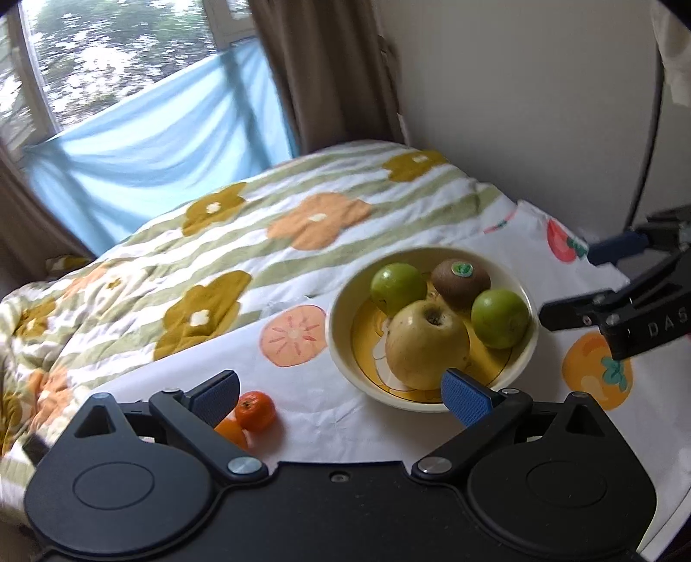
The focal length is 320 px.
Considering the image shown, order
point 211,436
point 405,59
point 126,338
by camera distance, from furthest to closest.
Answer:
point 405,59, point 126,338, point 211,436

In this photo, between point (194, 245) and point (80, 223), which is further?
point (80, 223)

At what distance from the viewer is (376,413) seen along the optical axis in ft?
0.880

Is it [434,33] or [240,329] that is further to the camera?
[434,33]

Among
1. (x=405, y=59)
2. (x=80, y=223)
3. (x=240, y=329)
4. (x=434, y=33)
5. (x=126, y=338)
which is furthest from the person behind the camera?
(x=80, y=223)

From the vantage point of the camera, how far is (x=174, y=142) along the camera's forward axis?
4.070ft

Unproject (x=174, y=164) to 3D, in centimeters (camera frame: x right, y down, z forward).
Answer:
(-79.4, -65.1, 129.9)

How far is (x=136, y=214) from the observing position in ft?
4.416

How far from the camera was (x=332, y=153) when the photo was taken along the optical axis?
1188 mm

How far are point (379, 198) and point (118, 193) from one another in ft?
4.180

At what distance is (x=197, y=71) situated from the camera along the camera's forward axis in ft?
3.548

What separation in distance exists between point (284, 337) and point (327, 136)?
4.198 feet

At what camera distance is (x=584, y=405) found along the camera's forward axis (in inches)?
2.97

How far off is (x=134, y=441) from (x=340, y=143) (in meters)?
1.536

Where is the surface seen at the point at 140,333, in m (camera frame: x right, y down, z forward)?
(-0.528, 0.088, 0.732)

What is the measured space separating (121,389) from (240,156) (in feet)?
4.490

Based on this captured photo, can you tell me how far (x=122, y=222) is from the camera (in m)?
1.334

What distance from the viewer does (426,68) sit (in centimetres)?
97.3

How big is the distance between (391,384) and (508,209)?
0.608m

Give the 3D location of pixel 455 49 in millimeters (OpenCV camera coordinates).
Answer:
(386, -839, 782)

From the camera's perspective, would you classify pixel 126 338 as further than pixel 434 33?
No

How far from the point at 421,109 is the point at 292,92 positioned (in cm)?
56.2

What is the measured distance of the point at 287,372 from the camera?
0.319m
